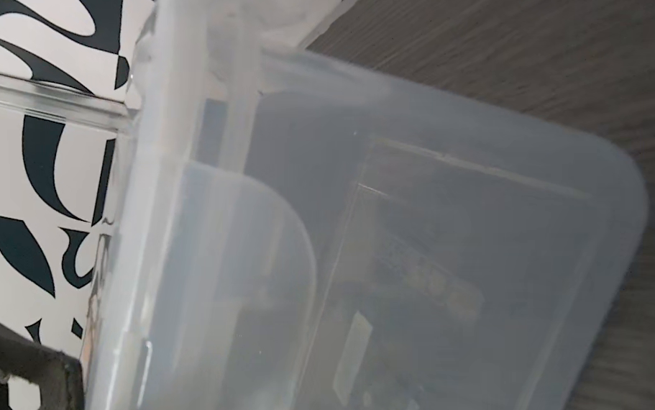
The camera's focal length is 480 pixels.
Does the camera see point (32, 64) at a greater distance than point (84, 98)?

No

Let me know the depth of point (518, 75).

168 mm.

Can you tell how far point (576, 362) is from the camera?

The depth is 134 mm.

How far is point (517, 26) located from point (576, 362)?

Just about 94 mm.

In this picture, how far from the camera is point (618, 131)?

It's 138 mm away.

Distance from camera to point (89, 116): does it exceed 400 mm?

Yes

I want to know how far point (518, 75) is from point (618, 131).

About 38 mm, straight-line.

